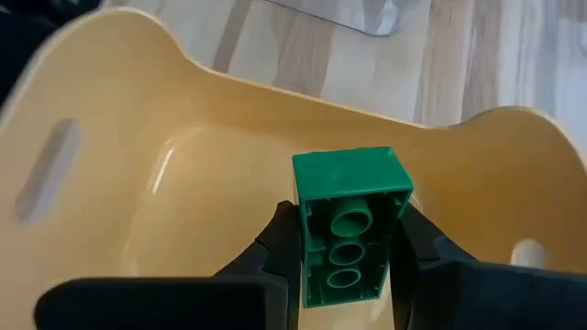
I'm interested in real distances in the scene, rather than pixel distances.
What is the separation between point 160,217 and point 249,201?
0.073 metres

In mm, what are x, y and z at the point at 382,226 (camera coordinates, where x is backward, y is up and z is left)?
(-87, -17, -24)

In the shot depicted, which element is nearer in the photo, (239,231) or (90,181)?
(90,181)

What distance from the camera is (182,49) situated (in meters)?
0.178

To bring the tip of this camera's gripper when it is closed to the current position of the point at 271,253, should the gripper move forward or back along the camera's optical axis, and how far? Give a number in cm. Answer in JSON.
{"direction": "back", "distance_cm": 4.0}

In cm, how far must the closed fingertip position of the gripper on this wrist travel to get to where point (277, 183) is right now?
14.3

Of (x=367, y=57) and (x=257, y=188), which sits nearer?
(x=257, y=188)

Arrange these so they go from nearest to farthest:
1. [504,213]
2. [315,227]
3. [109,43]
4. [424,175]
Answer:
1. [315,227]
2. [109,43]
3. [504,213]
4. [424,175]

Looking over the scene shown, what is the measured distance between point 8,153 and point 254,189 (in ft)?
0.491

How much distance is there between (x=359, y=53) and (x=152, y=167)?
0.214 metres

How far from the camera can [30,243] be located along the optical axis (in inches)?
6.37

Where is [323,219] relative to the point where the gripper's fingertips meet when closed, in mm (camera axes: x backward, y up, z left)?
(20, 3, 3)

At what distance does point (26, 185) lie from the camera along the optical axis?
0.505 feet

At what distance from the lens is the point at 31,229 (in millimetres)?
162

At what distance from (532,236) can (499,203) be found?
0.096 feet

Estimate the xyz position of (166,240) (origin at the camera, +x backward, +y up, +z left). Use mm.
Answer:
(-236, -58, 105)

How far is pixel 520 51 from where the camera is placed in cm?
29.4

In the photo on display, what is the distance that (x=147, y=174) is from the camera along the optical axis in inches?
9.50

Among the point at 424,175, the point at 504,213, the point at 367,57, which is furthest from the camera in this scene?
the point at 367,57

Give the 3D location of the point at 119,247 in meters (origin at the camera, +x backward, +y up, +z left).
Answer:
(-0.225, -0.060, 0.136)

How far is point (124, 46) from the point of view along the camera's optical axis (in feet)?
0.538

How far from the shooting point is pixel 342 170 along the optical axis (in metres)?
0.086

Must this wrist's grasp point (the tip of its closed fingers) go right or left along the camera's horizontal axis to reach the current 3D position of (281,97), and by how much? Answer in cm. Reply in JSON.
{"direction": "left", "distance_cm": 2.2}

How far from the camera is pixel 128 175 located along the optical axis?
0.224m

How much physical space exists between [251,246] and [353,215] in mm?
32

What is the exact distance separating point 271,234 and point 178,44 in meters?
0.146

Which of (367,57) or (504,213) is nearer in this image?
(504,213)
